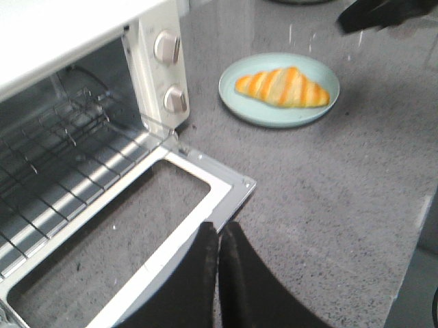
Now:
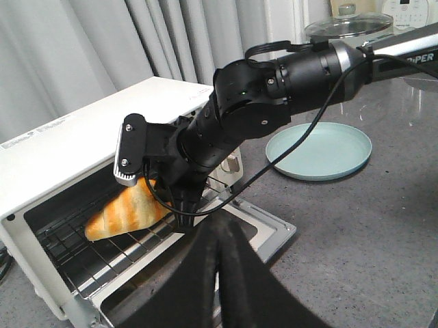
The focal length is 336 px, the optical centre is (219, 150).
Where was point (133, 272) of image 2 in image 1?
[50, 248]
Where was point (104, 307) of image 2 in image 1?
[12, 296]
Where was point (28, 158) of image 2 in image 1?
out of view
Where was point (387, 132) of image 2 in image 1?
[345, 67]
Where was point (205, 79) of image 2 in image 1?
out of view
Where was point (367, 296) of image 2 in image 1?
[333, 261]
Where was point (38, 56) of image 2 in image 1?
out of view
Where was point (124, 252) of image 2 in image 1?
[36, 221]
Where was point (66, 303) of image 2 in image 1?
out of view
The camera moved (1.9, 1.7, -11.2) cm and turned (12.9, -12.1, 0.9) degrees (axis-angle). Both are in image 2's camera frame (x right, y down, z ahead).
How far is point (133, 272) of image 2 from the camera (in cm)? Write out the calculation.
Same point in image 1: (50, 248)
Lens distortion: small
Without the rotation = (50, 248) rotated by (-12.9, 12.1, -0.9) degrees = (123, 328)
Disparity in y = 328 - 272 = 56 px
Pixels from centre = 328 - 150 = 178 px
Depth = (focal length · move down - pixels from centre · move ahead) / disparity = (336 · 1.7 - 178 · (-11.2)) / 56 = (571.2 - (-1993.6)) / 56 = 2564.8 / 56 = 45.8 cm
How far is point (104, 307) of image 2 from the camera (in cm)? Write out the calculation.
Same point in image 1: (12, 296)
Lens distortion: small
Without the rotation = (12, 296) rotated by (-12.9, 12.1, -0.9) degrees = (83, 378)
Disparity in y = 378 - 307 = 71 px
Pixels from centre = 378 - 150 = 228 px
Depth = (focal length · move down - pixels from centre · move ahead) / disparity = (336 · 1.7 - 228 · (-11.2)) / 71 = (571.2 - (-2553.6)) / 71 = 3124.8 / 71 = 44.0 cm
